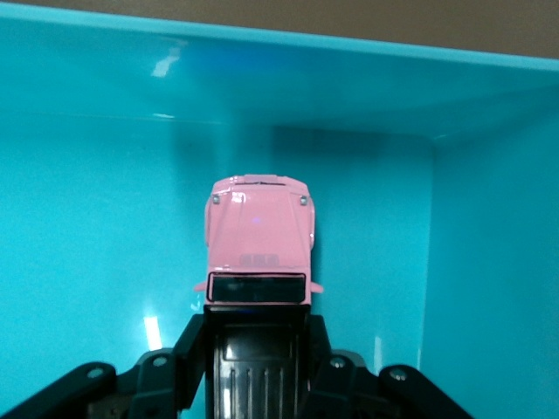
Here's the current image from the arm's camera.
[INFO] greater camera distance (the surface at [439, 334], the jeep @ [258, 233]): the surface at [439, 334]
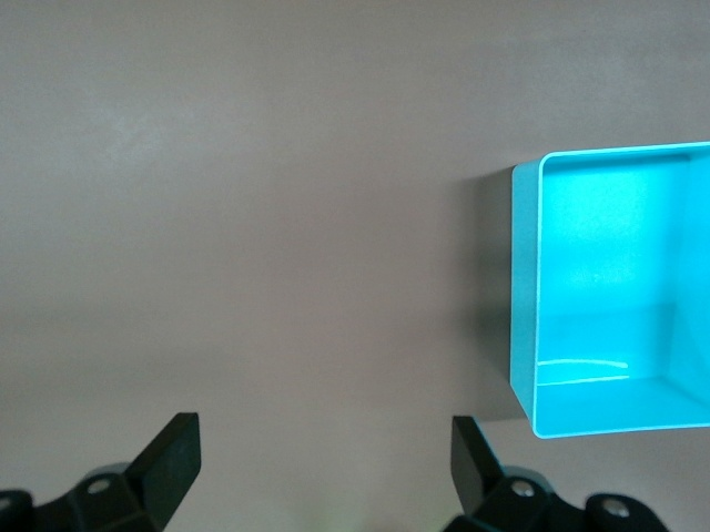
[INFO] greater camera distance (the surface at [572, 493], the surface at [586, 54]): the surface at [572, 493]
